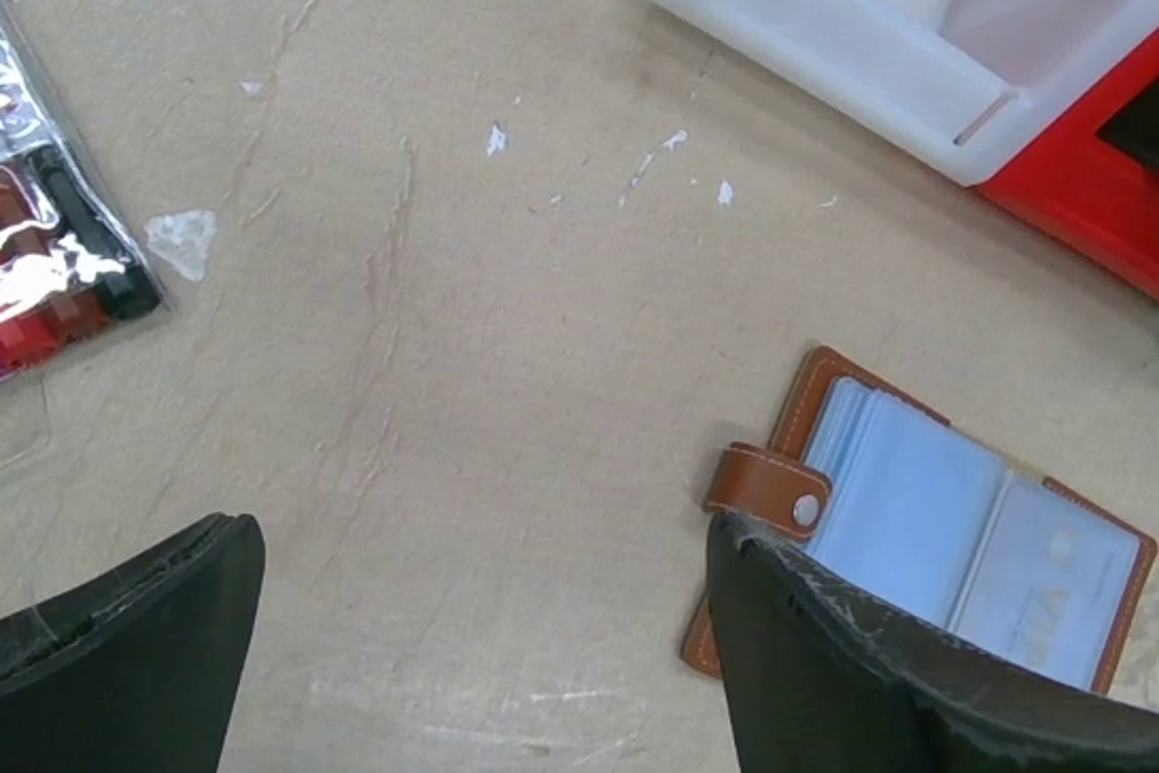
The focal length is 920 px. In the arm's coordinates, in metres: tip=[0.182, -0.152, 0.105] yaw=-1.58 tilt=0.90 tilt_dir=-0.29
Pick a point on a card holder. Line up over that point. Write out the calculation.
Card holder: at (1022, 568)
Spot straight below the gripper: (375, 485)
Error right in the image ≈ 0.208 m
Error up in the image ≈ -0.031 m
Image right, in the arm's axes = (cos(yaw), sin(yaw)) = (cos(-1.58), sin(-1.58)) = (-0.009, -1.000)
Image up, in the arm's axes = (-sin(yaw), cos(yaw)) = (1.000, -0.009)
Move = error right × image right + error up × image up = 0.208 × (-0.009, -1.000) + (-0.031) × (1.000, -0.009) = (-0.033, -0.208) m
Goal = tip + move = (0.182, -0.152) + (-0.033, -0.208) = (0.149, -0.360) m
Length of the move = √((-0.033)² + (-0.208)²) = 0.211 m
Lined up already (within 0.02 m)? 0.211 ≥ 0.02, so no
